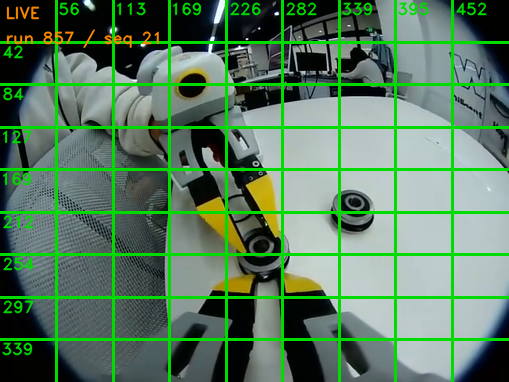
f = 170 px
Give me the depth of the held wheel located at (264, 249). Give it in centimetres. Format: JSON {"value_cm": 12.0}
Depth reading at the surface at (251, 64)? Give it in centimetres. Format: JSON {"value_cm": 312.8}
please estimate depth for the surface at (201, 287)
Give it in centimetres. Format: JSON {"value_cm": 12.1}
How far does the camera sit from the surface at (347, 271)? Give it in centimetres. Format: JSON {"value_cm": 11.1}
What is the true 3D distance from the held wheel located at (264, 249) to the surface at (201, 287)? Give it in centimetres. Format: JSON {"value_cm": 6.6}
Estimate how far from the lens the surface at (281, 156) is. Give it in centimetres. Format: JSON {"value_cm": 25.6}
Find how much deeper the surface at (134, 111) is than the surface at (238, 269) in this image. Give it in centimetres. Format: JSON {"value_cm": 2.9}
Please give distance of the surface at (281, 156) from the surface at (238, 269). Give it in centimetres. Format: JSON {"value_cm": 18.2}
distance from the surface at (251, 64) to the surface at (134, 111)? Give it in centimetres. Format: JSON {"value_cm": 422.0}
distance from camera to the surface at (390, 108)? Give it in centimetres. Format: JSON {"value_cm": 46.1}
